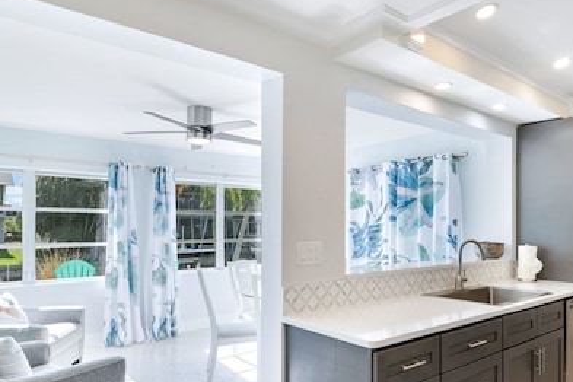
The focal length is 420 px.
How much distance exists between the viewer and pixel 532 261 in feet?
10.7

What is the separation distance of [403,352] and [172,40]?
65.4 inches

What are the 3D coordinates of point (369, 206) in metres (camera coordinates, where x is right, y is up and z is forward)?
(1.08, -0.21, 5.29)

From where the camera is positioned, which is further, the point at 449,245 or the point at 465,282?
the point at 449,245

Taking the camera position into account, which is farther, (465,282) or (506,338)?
(465,282)

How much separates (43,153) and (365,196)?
3.73 meters

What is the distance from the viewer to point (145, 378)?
3644mm

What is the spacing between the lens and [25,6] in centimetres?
168

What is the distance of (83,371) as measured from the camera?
2181mm

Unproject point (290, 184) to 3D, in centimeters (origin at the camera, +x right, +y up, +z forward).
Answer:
(3, 3, 218)

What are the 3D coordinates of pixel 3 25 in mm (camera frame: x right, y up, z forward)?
(-1472, 853, 2400)

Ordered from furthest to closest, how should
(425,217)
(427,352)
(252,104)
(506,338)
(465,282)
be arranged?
(425,217) → (252,104) → (465,282) → (506,338) → (427,352)

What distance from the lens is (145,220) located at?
17.5 feet

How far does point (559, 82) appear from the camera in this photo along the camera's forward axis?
10.8 ft

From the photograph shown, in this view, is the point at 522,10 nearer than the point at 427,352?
No

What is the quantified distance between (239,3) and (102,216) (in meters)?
4.07

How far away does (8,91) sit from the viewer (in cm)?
349

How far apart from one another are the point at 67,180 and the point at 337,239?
398 cm

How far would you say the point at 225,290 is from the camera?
5.75 m

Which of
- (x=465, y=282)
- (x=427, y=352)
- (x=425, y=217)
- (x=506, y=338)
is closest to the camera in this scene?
(x=427, y=352)

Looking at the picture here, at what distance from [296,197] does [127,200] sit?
3.50 metres

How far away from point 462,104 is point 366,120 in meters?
1.21

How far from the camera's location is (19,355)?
2260 mm
